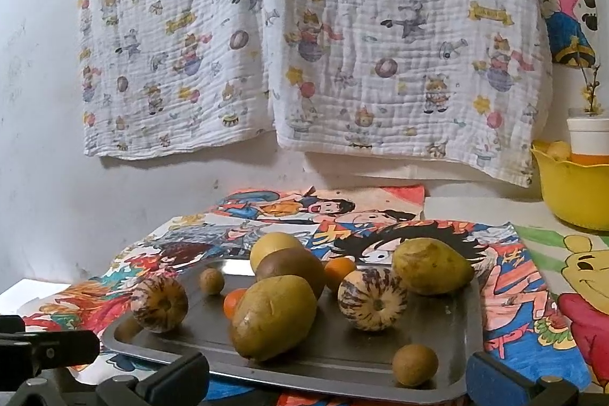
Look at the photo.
Prompt: Would the olive-green fruit at column 428, row 266 have to shift left in the image to move horizontally toward the kiwi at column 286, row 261?
A. yes B. no
Response: A

Prompt: Of the two ends of the x-interval covering the olive-green fruit at column 428, row 266 and the kiwi, which, right or left, is set by the kiwi?
A. right B. left
Response: B

